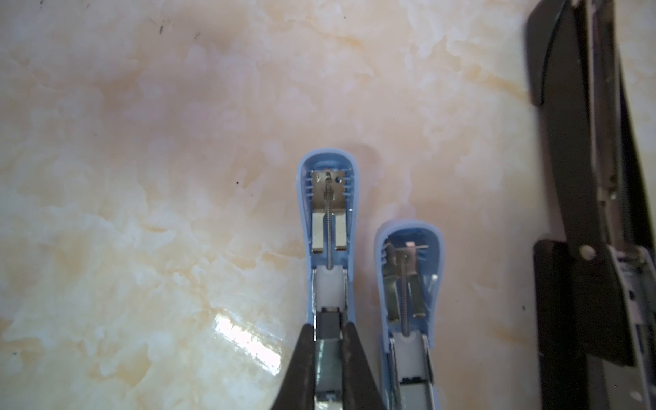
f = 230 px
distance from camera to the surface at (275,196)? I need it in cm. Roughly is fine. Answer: 14 cm
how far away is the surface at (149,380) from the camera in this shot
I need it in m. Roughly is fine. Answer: 0.12 m
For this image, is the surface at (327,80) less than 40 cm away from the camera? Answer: yes
